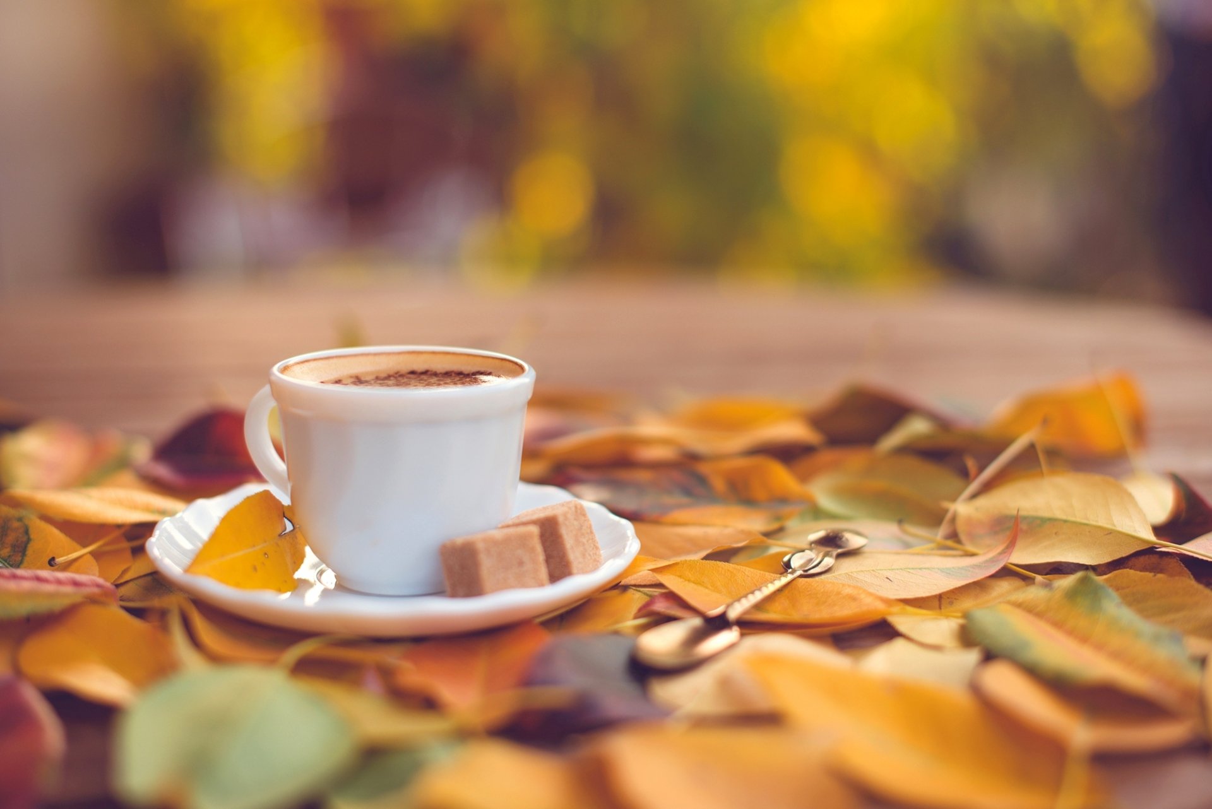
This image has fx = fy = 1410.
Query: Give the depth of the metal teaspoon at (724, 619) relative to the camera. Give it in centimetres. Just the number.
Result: 37.7
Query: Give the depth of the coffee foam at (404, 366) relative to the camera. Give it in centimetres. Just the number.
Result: 46.6
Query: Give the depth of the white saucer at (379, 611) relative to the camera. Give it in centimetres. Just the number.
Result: 35.8
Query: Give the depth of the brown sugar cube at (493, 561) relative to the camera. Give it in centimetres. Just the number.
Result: 38.5
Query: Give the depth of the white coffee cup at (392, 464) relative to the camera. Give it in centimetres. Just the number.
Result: 40.0
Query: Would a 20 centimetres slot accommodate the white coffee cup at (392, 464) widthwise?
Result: Yes.
